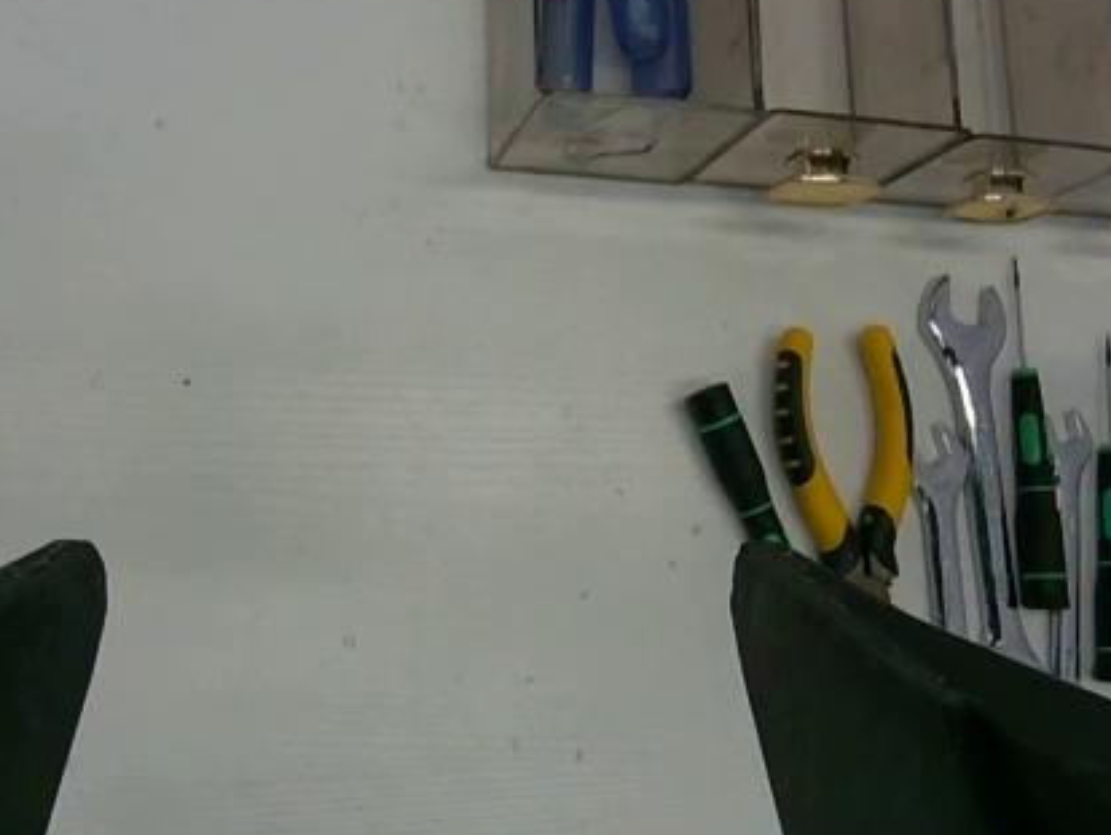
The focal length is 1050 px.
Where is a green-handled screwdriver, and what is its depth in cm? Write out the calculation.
Pixel: (1042, 559)
Edges: (1014, 261), (1045, 606)
Span in pixels = sqrt((1045 - 1014)^2 + (606 - 261)^2) = 346 px
Physical span ≈ 14.2 cm
Distance = focal length * physical span / span in pixels = 1050 * 14.2 / 346 = 43.1 cm
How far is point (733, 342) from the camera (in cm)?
39.5
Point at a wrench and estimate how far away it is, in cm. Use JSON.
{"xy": [964, 350], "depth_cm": 41.9}
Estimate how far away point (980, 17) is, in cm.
44.7
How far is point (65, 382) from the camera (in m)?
0.33
